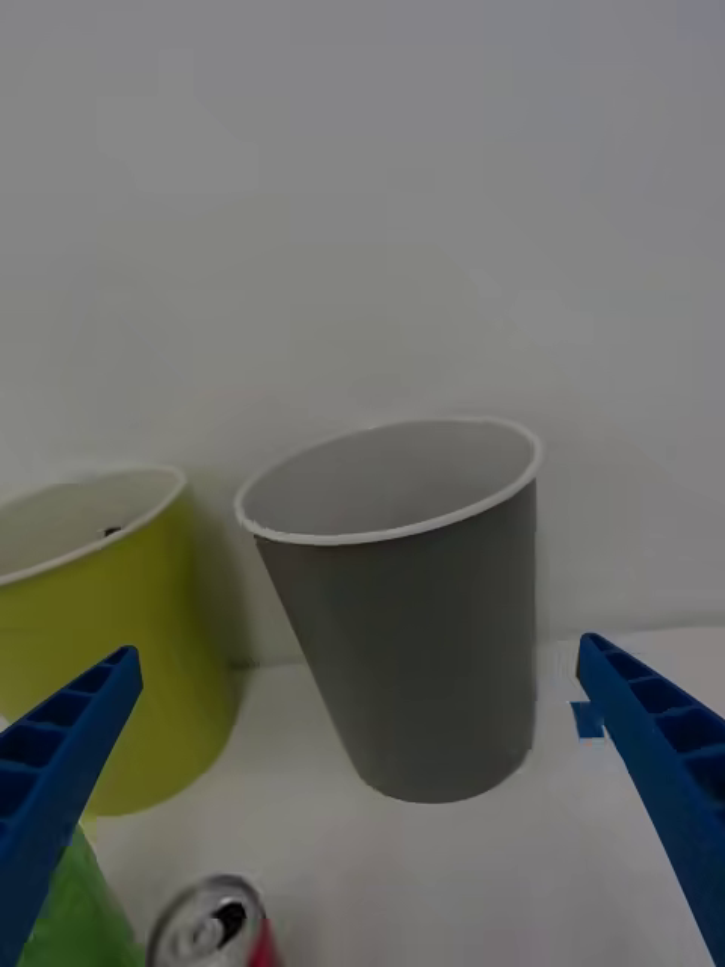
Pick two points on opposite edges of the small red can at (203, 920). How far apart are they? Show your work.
Physical size ~ 5.0 cm
Opposite edges: (159, 920), (268, 920)
Apparent size = 268 - 159 = 109 px
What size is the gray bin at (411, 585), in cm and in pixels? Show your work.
Physical size ~ 28.2 cm
Opposite edges: (388, 425), (388, 793)
Apparent size = 793 - 425 = 368 px
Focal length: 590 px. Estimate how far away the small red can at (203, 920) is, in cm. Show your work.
Depth = focal length * physical size / apparent size = 590 * 5.0 / 109 = 27.1 cm
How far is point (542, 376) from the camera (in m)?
0.468
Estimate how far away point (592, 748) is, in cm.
43.4
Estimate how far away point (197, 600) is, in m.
0.473
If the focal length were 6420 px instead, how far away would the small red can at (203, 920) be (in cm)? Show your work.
Depth = focal length * physical size / apparent size = 6420 * 5.0 / 109 = 294.5 cm
